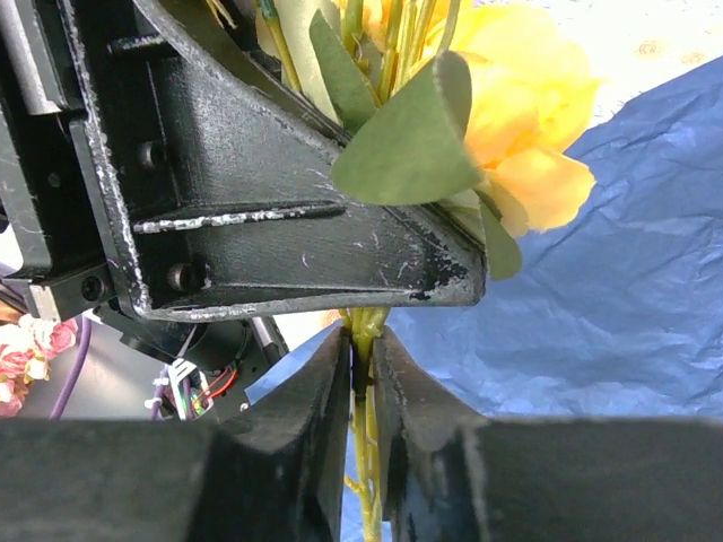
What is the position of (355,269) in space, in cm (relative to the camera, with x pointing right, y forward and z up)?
(-0.2, 11.5, 0.0)

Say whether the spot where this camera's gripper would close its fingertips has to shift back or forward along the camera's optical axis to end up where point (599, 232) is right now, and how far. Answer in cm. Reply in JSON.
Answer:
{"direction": "forward", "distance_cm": 24.2}

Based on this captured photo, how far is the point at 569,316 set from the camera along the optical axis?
1.217ft

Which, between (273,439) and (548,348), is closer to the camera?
(273,439)

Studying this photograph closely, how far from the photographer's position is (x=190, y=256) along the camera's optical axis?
12.7cm

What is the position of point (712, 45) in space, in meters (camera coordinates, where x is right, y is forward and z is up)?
(0.319, 0.440, 0.205)

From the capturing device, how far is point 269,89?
0.342 feet

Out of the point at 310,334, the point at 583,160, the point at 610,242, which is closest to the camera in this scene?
the point at 610,242

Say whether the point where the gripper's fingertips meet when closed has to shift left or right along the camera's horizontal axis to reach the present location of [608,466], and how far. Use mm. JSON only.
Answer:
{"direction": "right", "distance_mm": 16}

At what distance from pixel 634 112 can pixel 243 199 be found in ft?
1.36

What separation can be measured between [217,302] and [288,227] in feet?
0.09

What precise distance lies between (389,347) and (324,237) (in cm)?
3.1

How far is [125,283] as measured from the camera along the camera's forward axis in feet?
0.39

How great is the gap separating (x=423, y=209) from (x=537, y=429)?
75 millimetres

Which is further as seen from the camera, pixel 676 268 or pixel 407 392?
pixel 676 268

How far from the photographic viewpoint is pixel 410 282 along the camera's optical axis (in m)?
0.11

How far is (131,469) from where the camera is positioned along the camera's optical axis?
0.03 meters

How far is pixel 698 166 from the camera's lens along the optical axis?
1.242 feet

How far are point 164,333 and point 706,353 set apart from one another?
40.7cm

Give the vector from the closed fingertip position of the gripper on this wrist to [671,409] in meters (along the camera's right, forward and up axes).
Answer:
(0.200, 0.161, -0.069)

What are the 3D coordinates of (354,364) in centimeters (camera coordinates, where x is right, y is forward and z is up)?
(-0.2, 12.7, -2.4)

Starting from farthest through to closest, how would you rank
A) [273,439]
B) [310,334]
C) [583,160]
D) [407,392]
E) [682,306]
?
[310,334], [583,160], [682,306], [407,392], [273,439]

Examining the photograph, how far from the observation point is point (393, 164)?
8.0 centimetres

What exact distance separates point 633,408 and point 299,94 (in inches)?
12.47

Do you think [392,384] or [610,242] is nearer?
[392,384]

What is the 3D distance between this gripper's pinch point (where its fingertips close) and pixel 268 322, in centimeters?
38.1

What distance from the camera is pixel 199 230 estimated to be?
0.12m
